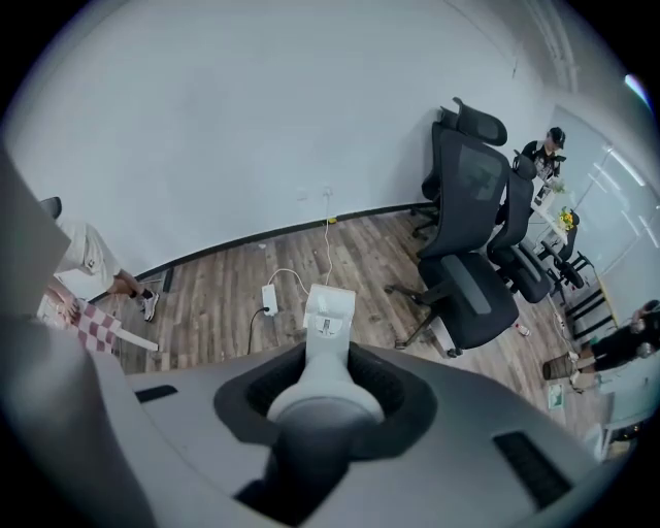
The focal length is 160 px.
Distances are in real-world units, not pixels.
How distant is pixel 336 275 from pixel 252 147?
1.056 metres

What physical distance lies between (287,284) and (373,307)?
24.98 inches

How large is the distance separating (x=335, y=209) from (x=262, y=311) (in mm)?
1059

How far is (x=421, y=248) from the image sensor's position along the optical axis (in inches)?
52.19

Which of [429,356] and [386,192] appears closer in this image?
[429,356]

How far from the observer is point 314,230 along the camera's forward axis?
4.735 ft

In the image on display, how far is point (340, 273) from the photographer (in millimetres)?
1167

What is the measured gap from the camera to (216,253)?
1.298 metres

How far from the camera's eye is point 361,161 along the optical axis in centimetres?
108.3

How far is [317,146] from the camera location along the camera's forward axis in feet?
3.010

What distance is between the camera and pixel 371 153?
1042 millimetres

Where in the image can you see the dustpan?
(330, 309)

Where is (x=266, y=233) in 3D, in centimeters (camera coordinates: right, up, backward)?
(-56.1, 30.6, -134.7)

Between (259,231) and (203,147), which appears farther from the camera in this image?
(259,231)

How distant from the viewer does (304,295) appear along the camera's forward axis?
3.490 feet

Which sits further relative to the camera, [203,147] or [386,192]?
[386,192]

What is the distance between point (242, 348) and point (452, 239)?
1.302 meters

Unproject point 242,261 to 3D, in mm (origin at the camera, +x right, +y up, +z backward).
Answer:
(-732, 50, -1240)
